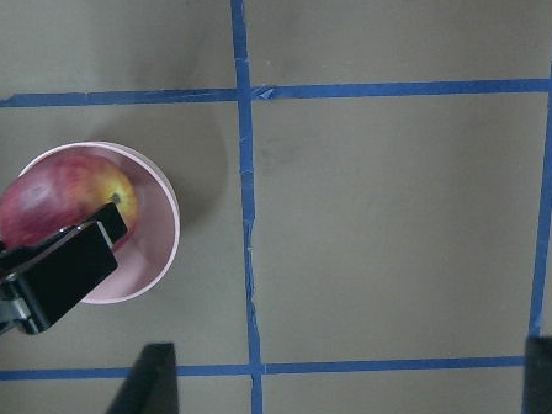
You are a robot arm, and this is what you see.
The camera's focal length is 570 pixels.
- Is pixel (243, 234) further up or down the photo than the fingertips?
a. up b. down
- a
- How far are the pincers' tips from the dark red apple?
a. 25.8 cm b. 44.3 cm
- a
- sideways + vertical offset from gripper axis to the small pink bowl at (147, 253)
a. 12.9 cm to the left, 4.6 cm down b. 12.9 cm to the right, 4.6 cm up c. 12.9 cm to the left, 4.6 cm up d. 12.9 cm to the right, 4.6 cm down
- a
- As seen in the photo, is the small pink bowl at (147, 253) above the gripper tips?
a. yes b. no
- a
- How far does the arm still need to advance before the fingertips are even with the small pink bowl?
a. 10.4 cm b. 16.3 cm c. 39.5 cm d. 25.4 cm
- d
